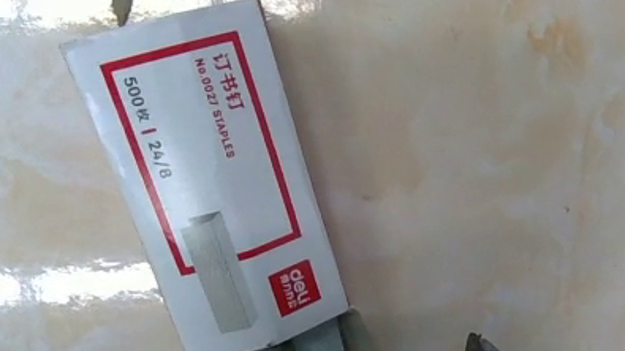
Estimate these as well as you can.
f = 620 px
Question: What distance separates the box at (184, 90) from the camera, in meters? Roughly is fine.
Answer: Around 0.12 m.

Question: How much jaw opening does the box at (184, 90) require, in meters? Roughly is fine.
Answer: About 0.04 m.

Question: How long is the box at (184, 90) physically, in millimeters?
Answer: 68 mm or so.

